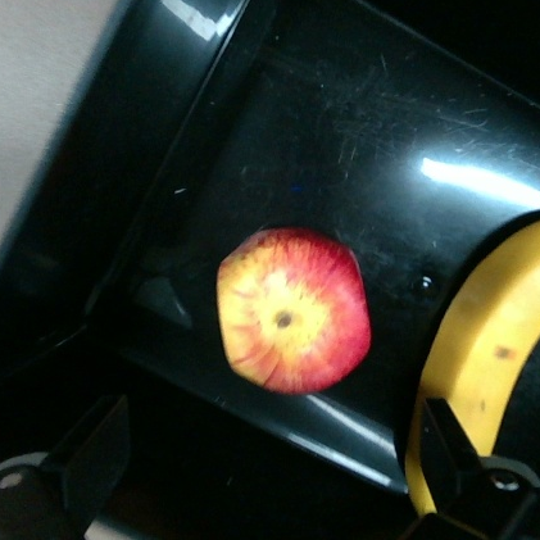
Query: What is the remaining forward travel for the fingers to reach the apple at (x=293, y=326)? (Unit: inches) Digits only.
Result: 1.4
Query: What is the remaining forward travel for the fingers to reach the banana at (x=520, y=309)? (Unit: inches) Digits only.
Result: 2.5
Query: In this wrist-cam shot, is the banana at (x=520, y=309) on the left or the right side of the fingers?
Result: right
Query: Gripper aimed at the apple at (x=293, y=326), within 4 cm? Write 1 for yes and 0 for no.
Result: 1
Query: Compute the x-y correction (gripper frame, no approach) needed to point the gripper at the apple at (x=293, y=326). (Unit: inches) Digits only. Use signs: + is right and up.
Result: 0.2, 0.9
